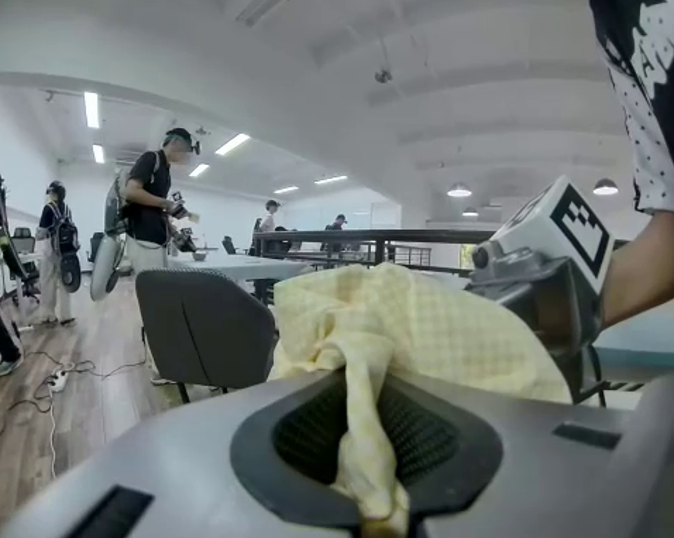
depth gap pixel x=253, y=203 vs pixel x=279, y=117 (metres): 4.00
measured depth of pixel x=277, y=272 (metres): 1.54
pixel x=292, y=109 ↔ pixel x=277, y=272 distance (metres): 2.54
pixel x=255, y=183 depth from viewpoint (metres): 6.07
